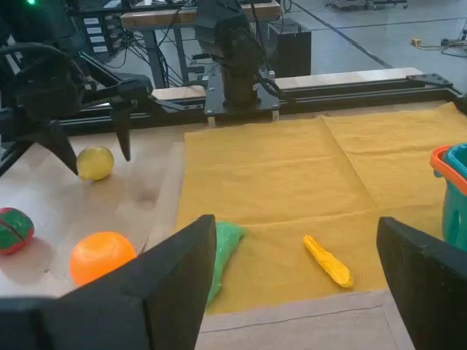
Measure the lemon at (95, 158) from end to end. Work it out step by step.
Real size ~ 4.3 cm
Endpoints: (95, 146), (95, 180)
Size in pixels = 180 - 146 = 34 px
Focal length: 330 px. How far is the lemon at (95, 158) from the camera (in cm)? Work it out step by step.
Depth = focal length * real size / size in pixels = 330 * 4.3 / 34 = 41.7 cm
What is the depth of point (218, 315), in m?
0.262
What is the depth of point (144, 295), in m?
0.058
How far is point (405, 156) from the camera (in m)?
0.434
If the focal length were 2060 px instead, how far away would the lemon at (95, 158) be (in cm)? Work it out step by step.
Depth = focal length * real size / size in pixels = 2060 * 4.3 / 34 = 260.5 cm
